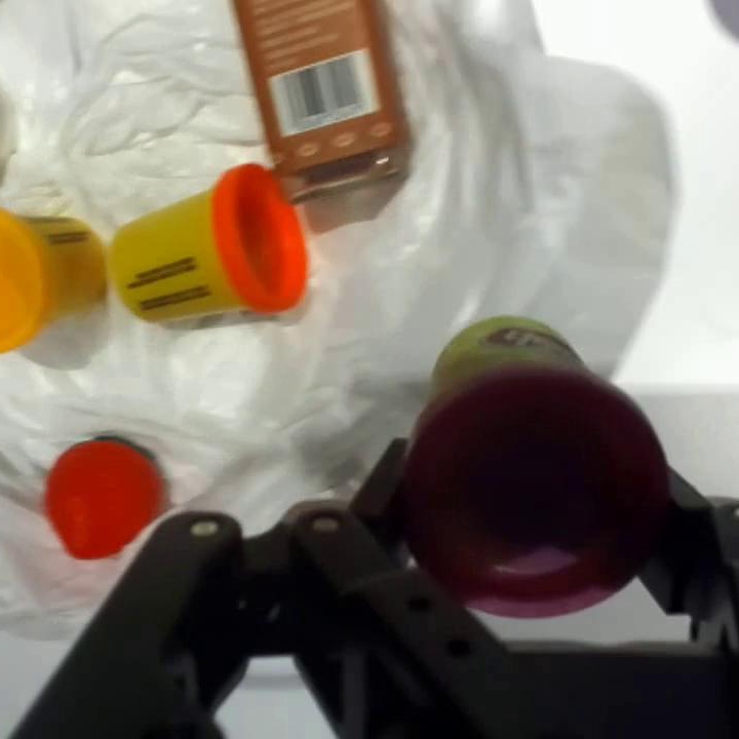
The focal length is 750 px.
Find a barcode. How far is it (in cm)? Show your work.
Location: (322, 93)
Endpoints: (276, 107), (374, 79)
Size in pixels = sqrt((374 - 276)**2 + (107 - 79)**2) = 102 px
True size ~ 3.1 cm
Depth = focal length * true size / size in pixels = 750 * 3.1 / 102 = 22.8 cm
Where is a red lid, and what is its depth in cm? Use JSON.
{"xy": [104, 480], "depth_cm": 28.9}
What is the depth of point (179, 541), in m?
0.12
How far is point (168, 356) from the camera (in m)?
0.30
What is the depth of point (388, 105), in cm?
22.4
